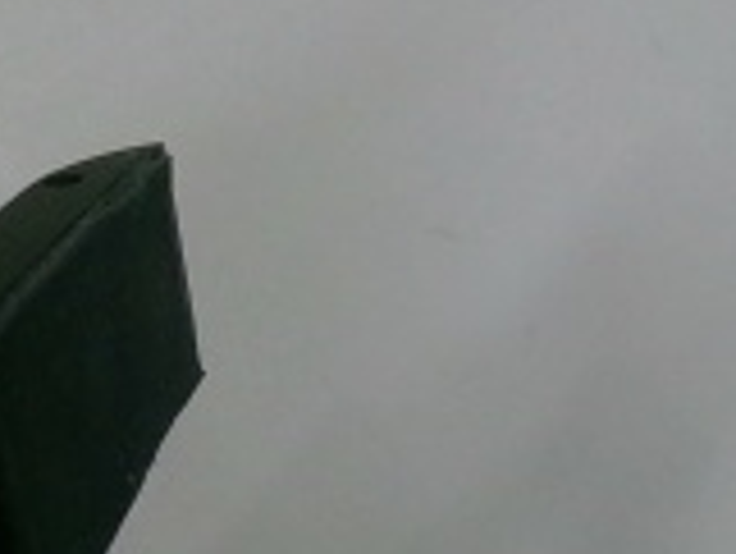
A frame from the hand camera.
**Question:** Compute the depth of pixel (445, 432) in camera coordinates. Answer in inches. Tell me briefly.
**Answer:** Somewhere near 6.8 inches.

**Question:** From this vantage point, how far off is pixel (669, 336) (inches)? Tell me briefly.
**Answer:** 7.0 inches.

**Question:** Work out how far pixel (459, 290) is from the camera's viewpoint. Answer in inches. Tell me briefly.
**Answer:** About 7.3 inches.

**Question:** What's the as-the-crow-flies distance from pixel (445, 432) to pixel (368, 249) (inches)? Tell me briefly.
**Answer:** Best guess: 1.5 inches.

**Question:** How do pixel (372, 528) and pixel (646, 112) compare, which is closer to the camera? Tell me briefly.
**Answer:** Closer: pixel (372, 528)

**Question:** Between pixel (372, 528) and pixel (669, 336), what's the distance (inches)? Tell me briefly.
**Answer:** The distance is about 2.5 inches.

